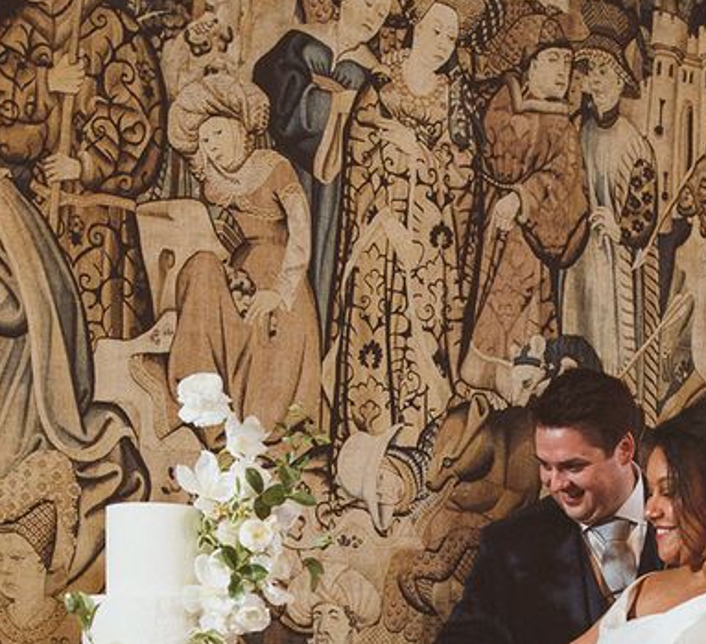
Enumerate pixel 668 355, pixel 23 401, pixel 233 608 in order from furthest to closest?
pixel 668 355
pixel 23 401
pixel 233 608

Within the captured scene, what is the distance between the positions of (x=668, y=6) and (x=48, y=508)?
2592 mm

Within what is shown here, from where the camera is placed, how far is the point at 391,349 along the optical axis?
5.34m

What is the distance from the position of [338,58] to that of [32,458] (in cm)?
147

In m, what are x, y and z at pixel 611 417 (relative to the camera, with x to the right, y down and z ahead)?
(0.71, 0.26, 5.01)

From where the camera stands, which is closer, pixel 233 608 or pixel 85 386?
pixel 233 608

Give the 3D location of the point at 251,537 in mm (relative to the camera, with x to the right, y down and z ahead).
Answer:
(-224, 478, 4078)

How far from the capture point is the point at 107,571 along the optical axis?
4265 mm

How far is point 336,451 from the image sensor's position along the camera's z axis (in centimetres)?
524

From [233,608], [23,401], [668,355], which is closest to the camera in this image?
[233,608]

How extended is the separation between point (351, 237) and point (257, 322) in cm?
39

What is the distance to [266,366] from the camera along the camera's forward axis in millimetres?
5184

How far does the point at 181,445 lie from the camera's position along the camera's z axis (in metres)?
5.03

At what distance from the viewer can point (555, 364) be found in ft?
18.3

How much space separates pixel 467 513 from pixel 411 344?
0.52 meters

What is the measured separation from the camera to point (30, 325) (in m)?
4.89

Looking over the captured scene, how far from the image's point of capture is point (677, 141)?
5.88m

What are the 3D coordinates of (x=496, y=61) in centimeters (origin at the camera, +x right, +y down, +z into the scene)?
(44, -80, 561)

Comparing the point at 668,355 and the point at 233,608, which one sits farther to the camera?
the point at 668,355

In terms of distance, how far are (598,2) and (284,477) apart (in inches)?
90.5

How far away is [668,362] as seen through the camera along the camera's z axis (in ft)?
18.9

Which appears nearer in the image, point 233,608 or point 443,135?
point 233,608

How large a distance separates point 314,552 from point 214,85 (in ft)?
4.39
